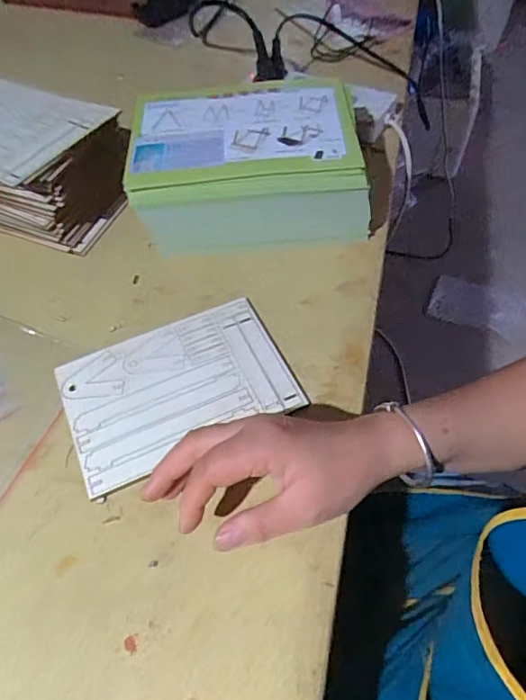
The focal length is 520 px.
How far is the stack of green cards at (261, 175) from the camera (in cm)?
52.4
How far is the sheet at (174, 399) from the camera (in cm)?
43.6
